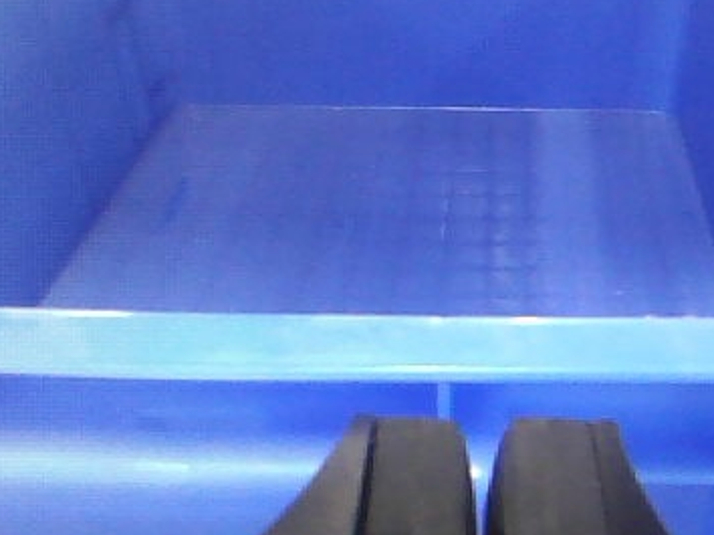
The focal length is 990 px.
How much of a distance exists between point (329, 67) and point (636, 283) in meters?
0.230

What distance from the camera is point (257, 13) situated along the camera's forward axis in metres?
0.555

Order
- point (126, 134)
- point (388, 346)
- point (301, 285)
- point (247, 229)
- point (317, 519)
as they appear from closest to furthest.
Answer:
point (317, 519) < point (388, 346) < point (301, 285) < point (247, 229) < point (126, 134)

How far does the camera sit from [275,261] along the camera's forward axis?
1.510 feet

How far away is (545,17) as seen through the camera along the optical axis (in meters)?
0.533

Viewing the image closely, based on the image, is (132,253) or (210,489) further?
(132,253)

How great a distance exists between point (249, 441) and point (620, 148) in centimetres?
39.0

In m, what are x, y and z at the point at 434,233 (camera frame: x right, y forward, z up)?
(0.037, 0.470, 0.016)

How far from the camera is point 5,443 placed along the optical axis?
18.0cm

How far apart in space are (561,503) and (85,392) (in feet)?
0.344

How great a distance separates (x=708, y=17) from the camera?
457 millimetres

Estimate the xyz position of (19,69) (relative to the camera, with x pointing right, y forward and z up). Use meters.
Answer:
(-0.135, 0.417, 0.080)

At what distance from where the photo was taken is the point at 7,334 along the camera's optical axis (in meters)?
0.174

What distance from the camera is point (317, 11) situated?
1.805ft

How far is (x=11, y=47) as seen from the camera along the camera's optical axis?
409mm

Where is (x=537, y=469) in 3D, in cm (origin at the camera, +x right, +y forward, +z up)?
(2.0, 10.7, -2.2)

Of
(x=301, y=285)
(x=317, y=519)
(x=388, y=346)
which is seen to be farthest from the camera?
(x=301, y=285)

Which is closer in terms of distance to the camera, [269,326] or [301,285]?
[269,326]

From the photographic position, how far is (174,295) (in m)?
0.440

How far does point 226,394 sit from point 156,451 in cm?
1.6

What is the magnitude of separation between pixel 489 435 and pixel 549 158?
0.365 metres

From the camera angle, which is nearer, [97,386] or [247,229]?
[97,386]
